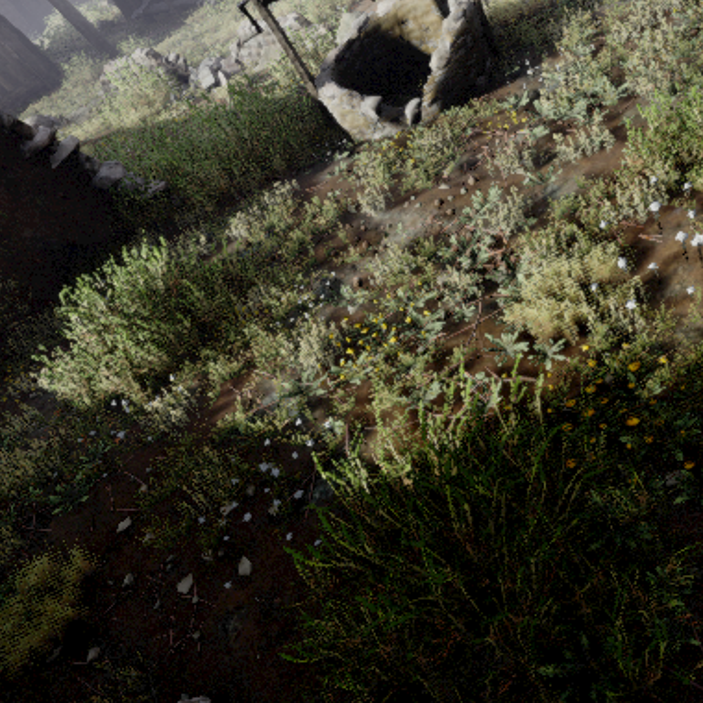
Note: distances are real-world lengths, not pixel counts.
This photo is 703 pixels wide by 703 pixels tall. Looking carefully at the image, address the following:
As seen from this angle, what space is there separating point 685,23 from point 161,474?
618 centimetres

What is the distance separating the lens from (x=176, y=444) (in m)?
4.56

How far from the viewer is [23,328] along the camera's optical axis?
6.71 metres

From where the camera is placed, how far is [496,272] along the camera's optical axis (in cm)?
436

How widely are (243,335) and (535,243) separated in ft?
7.96

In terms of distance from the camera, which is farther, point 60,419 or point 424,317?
point 60,419

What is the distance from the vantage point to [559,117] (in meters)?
5.52

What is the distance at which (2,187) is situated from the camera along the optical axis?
7.23 metres

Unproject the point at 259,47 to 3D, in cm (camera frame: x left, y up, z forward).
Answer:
(158, 555, 1227)

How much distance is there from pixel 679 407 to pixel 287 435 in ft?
8.11

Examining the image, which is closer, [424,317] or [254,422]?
[254,422]

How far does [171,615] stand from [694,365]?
10.4 feet

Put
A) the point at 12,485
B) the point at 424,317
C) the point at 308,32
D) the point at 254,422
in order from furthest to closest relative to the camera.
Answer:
the point at 308,32 > the point at 12,485 > the point at 424,317 > the point at 254,422

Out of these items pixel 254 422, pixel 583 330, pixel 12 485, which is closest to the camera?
pixel 583 330

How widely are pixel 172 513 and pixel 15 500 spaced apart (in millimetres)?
1525

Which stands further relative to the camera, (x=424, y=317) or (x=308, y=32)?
(x=308, y=32)

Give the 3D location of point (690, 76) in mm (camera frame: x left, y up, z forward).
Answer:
(-2835, 2251, 4939)

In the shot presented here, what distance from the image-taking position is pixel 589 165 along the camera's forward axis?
192 inches

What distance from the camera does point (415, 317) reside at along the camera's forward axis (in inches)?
173

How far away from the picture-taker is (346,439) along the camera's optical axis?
3710 mm

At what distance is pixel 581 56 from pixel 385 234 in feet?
9.55

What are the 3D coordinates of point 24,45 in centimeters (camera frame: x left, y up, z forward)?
(1095, 1024, 2374)

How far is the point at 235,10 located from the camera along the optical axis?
17.7 m
